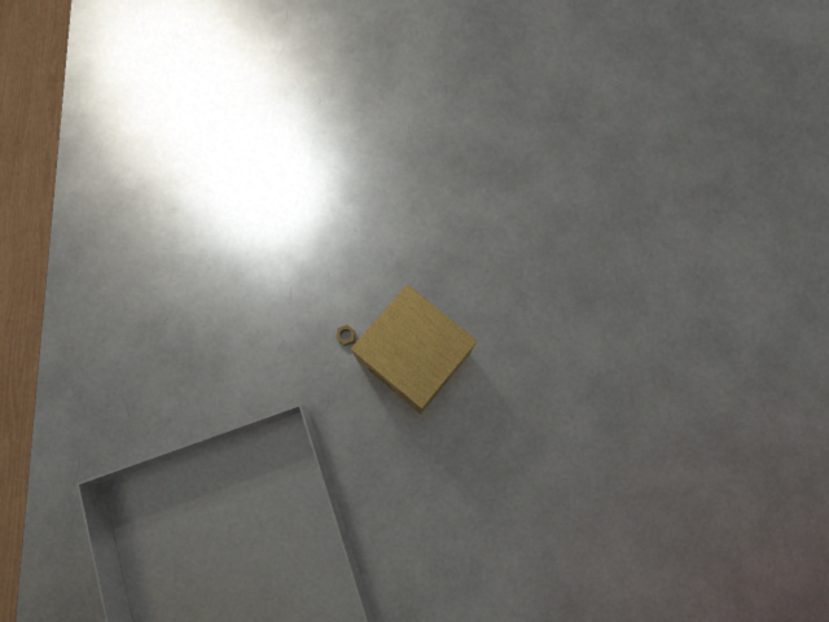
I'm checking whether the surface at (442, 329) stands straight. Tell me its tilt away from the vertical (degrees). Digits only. 90
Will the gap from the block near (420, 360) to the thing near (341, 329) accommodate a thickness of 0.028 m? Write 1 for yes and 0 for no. 0
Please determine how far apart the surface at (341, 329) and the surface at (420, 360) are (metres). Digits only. 0.097
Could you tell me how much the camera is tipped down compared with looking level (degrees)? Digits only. 76
